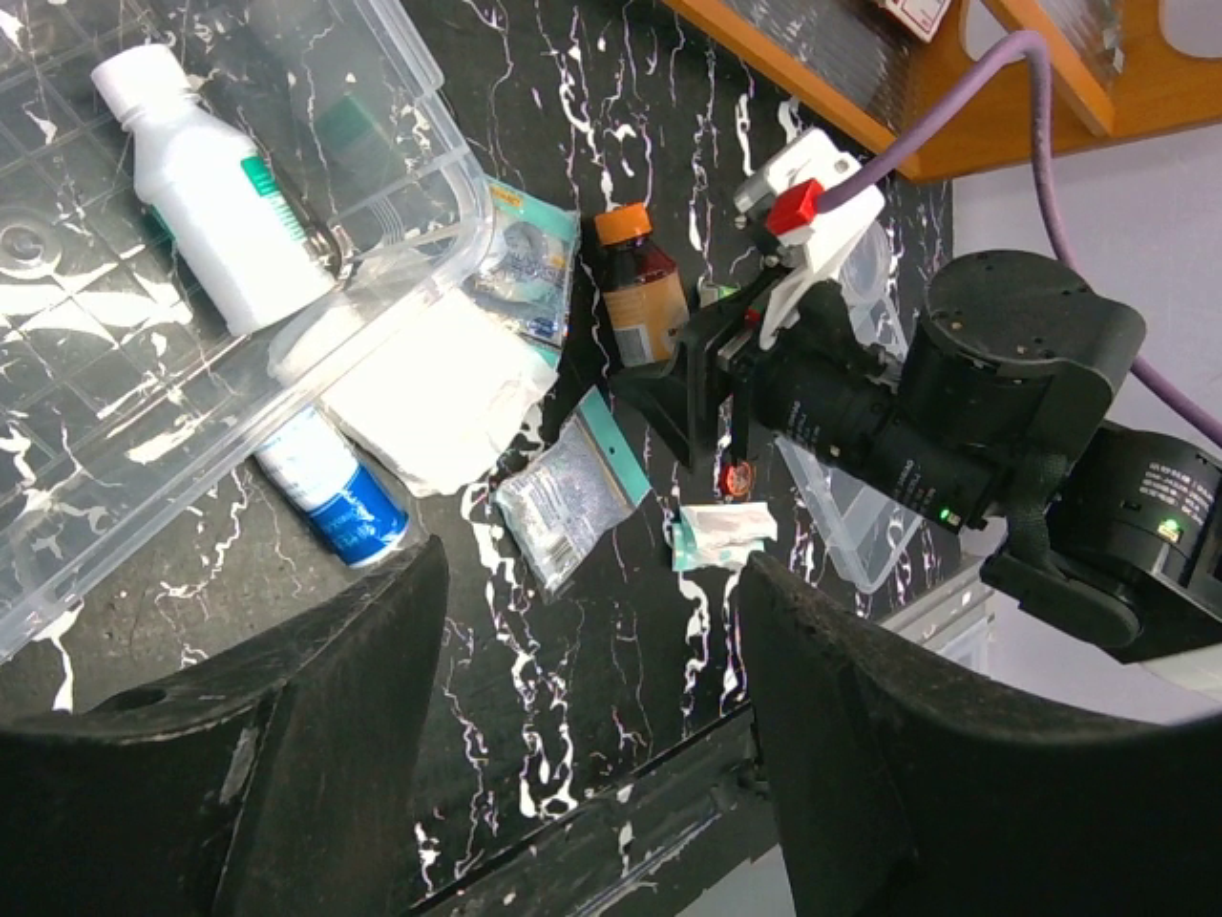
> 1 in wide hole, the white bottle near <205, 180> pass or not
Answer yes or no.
no
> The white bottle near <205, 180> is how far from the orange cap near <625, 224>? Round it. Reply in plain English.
The distance of the orange cap near <625, 224> from the white bottle near <205, 180> is about 8 in.
